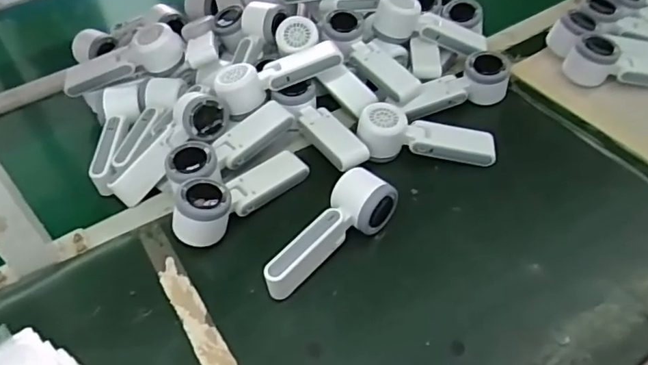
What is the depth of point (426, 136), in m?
0.627
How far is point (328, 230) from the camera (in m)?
0.531
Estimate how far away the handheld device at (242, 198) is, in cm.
59.9
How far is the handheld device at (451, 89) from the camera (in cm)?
70.4
